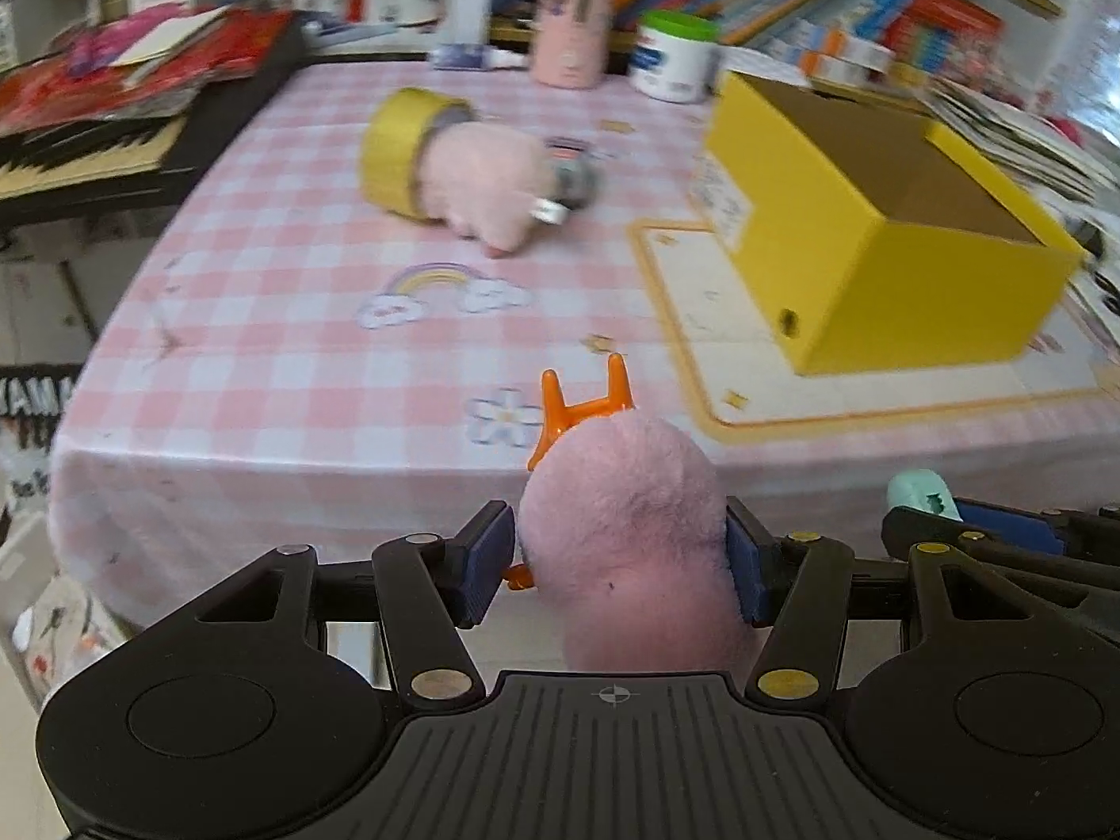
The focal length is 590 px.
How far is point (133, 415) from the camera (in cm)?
24.9
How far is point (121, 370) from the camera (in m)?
0.266
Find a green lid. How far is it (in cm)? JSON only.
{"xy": [674, 24], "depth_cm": 61.7}
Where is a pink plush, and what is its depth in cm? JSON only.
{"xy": [621, 513], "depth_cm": 11.6}
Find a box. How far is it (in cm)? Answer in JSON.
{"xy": [873, 234], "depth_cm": 28.9}
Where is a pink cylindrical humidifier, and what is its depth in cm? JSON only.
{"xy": [573, 1], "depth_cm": 57.5}
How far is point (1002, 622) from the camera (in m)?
0.064
